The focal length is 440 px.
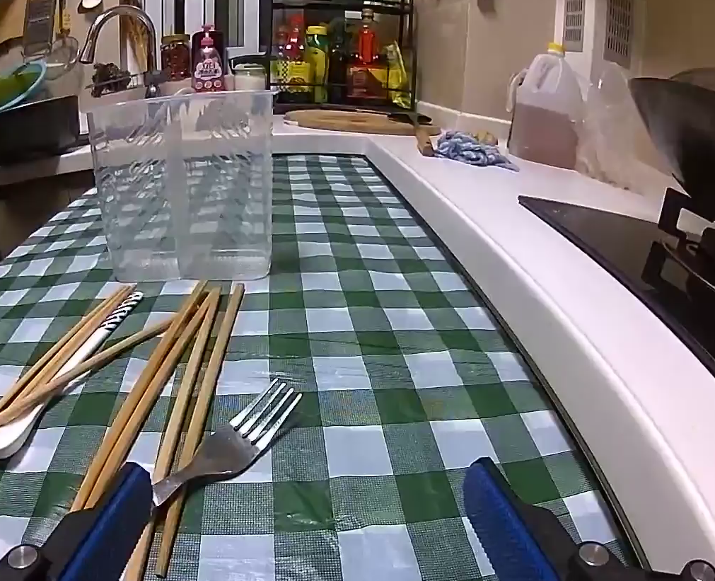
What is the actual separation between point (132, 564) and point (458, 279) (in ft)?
1.08

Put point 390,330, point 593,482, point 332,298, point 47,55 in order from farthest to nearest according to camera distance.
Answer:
point 47,55 → point 332,298 → point 390,330 → point 593,482

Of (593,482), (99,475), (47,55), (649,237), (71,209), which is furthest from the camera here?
(47,55)

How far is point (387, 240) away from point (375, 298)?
126mm

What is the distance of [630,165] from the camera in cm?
71.2

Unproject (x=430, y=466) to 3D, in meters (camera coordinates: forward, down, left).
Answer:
(0.197, 0.084, -0.037)

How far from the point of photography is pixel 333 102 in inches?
44.89

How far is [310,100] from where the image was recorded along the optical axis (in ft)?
3.65

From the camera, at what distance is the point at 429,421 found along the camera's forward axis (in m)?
0.22

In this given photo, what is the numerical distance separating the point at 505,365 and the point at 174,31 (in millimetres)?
1455

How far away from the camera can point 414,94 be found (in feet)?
3.69

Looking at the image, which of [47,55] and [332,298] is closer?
[332,298]

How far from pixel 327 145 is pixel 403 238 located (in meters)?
0.40

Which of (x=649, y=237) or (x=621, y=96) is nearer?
(x=649, y=237)

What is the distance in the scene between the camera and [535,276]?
27.3 cm

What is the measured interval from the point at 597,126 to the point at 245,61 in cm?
101.3

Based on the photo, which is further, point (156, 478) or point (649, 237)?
point (649, 237)

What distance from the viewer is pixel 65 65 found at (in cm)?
100.9

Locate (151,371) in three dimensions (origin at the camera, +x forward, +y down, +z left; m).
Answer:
(0.231, 0.045, 0.120)

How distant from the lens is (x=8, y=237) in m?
0.72

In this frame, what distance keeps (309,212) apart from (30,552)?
476 mm

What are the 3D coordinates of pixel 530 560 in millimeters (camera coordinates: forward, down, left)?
(70, 52, -37)

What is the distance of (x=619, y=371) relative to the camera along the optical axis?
0.608 ft
